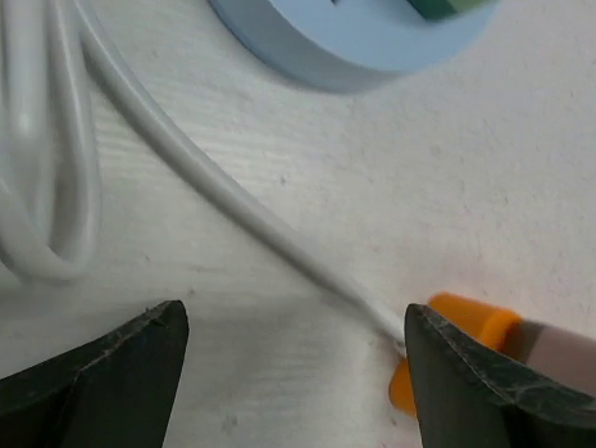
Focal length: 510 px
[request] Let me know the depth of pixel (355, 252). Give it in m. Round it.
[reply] around 0.18 meters
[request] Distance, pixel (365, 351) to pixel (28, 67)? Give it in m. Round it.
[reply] around 0.14 meters
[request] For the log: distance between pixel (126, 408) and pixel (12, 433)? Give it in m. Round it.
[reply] around 0.04 meters
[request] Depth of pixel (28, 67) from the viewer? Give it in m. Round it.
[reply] around 0.10 meters
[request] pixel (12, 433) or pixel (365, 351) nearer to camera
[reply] pixel (12, 433)
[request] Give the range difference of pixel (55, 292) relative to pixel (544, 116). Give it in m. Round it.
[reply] around -0.08 meters
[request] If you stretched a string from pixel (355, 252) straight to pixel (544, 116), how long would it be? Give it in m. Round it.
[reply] around 0.11 meters
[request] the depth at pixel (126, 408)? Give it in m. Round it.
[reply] around 0.11 meters
